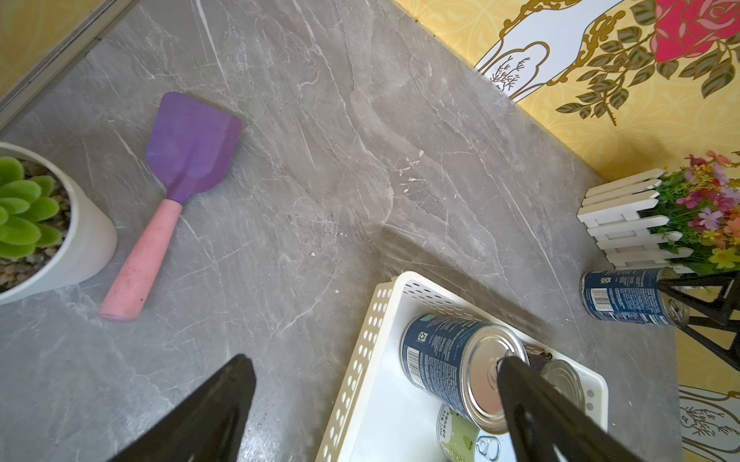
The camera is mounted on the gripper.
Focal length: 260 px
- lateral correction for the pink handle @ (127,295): left
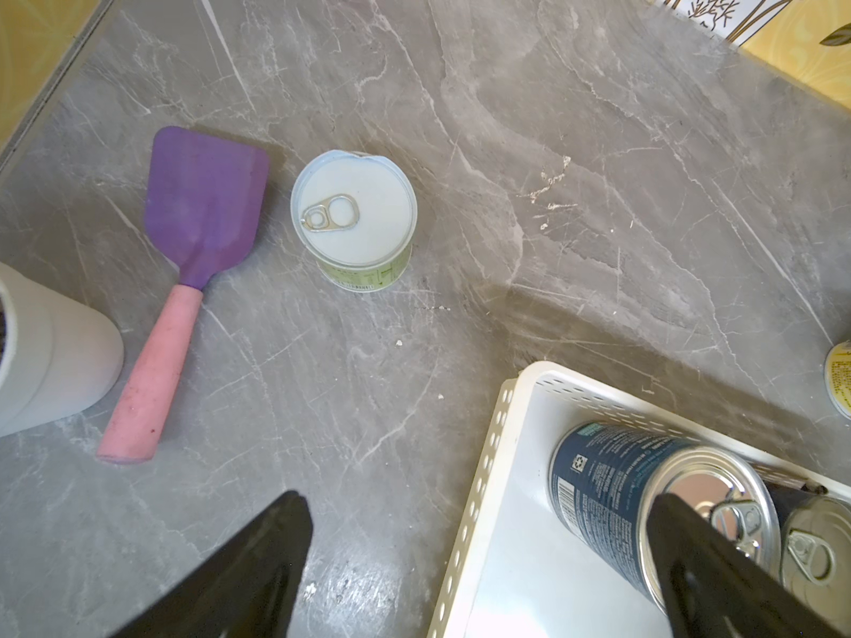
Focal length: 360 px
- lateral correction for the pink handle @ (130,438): left
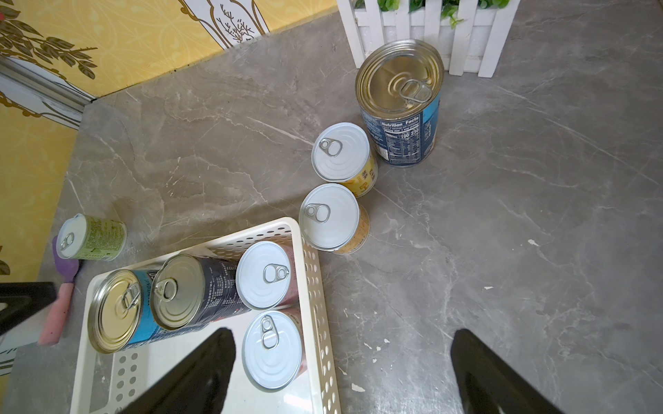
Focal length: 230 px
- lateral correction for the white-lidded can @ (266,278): left
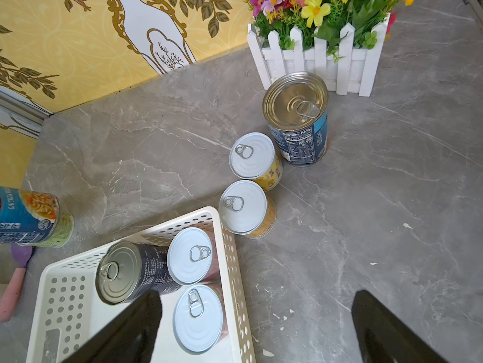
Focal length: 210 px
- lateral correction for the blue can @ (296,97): right
